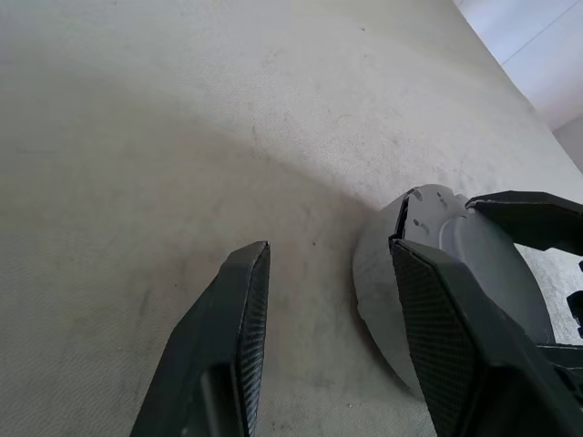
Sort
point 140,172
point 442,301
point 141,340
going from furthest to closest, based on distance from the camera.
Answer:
1. point 140,172
2. point 141,340
3. point 442,301

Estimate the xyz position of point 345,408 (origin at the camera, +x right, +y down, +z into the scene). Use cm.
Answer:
(1.8, 6.2, 11.7)

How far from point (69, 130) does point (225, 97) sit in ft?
0.232

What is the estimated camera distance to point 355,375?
0.126m

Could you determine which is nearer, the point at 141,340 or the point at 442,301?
the point at 442,301

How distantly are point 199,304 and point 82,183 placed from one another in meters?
0.068

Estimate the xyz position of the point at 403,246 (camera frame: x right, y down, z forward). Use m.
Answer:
(0.031, 0.007, 0.099)

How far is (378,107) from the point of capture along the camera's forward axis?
246 millimetres

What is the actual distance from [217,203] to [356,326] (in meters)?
0.070

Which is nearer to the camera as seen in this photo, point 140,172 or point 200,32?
point 140,172

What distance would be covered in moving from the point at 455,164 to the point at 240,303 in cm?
24.7

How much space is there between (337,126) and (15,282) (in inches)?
6.58

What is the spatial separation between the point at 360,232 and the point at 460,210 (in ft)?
0.146

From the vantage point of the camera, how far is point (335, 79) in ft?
0.773

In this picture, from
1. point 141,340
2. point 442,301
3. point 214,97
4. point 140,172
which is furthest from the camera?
point 214,97

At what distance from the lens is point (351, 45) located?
10.98 inches

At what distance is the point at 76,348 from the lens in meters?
0.089

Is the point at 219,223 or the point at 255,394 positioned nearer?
the point at 255,394

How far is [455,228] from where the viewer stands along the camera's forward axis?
0.469 ft

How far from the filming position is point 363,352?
0.132m

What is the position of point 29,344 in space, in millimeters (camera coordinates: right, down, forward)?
(-63, 30, 85)

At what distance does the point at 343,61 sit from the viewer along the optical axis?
0.256 m

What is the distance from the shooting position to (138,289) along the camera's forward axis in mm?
104
